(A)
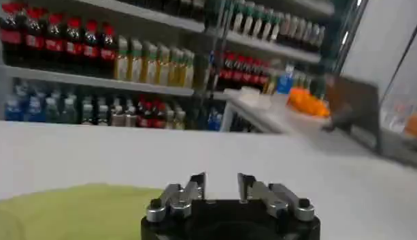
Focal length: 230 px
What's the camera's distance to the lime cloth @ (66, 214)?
260 millimetres
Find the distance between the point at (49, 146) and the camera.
375 millimetres
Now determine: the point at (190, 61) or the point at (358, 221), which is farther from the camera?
the point at (190, 61)
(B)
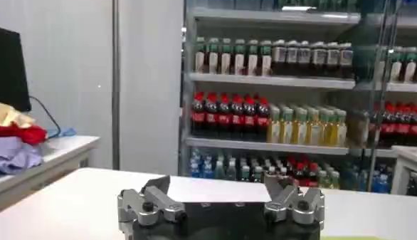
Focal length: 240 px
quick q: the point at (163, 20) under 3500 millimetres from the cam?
yes
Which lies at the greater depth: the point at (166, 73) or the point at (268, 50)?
the point at (166, 73)
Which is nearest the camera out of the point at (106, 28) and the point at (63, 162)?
the point at (63, 162)
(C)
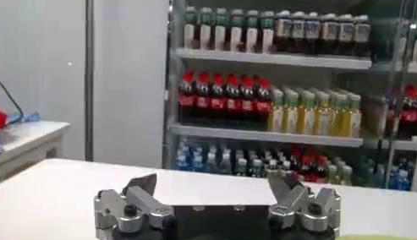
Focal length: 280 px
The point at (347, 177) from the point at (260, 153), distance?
423 millimetres
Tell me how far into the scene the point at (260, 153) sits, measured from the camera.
1495 millimetres
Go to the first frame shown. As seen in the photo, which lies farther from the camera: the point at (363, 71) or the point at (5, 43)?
the point at (363, 71)
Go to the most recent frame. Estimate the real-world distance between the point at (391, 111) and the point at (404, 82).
129 millimetres
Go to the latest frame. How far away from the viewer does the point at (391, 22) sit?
1172 millimetres
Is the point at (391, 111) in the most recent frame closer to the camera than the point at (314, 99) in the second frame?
yes
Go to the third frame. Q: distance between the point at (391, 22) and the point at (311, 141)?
596 millimetres
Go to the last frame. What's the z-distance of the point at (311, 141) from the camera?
1309 millimetres
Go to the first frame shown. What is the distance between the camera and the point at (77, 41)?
1021 millimetres
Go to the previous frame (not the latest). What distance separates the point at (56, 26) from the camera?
1855 millimetres
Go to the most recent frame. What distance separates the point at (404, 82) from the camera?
1189 millimetres
